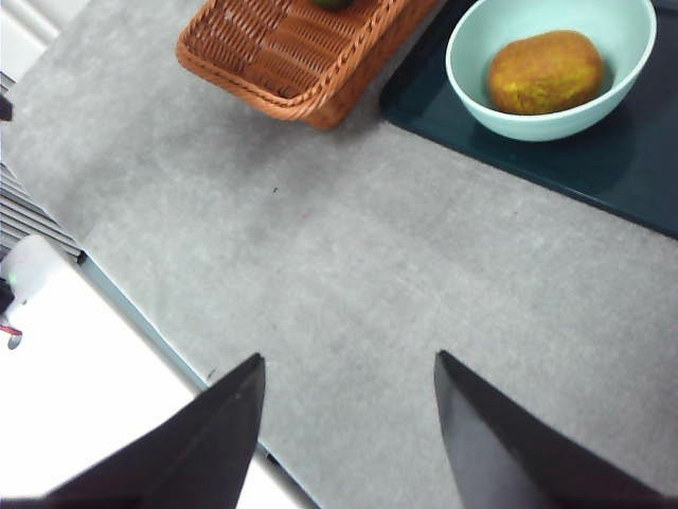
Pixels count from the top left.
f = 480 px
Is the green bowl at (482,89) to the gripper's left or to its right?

right

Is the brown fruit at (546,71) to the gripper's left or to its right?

right

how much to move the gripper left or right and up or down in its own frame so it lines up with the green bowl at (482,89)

right: 9.5 cm and up: 5.7 cm

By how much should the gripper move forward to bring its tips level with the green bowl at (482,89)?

about 25.5 cm

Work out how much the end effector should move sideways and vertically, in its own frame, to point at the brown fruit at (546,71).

right: 12.3 cm and up: 6.9 cm

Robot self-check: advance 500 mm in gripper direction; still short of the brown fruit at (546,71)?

no

